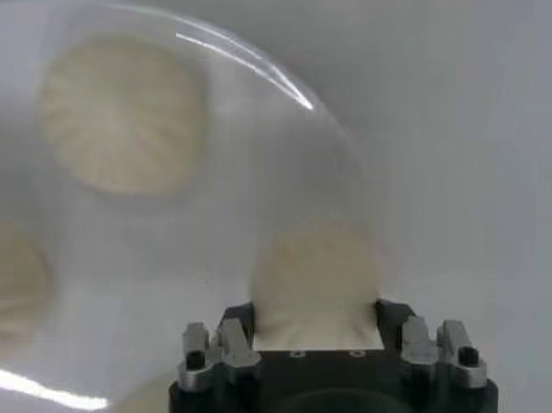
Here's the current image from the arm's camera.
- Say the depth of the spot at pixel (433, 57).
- 288 mm, roughly.
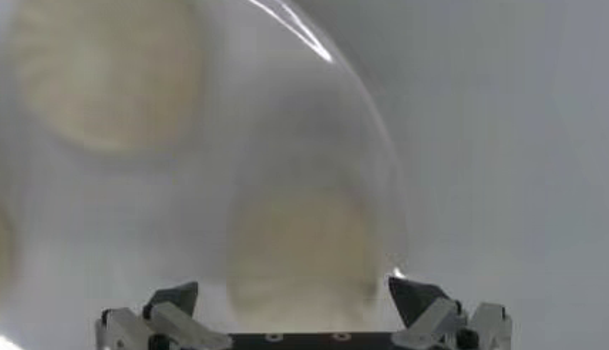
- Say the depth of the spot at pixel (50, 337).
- 208 mm, roughly.
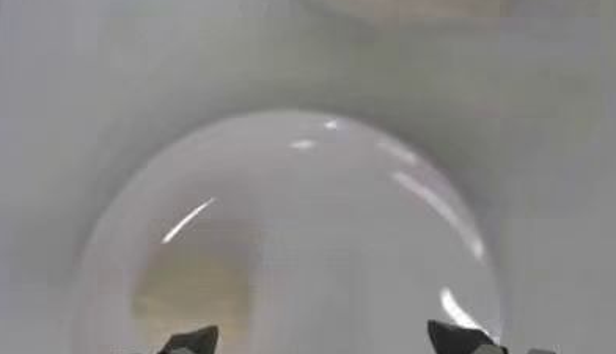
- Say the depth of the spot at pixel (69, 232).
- 364 mm, roughly.
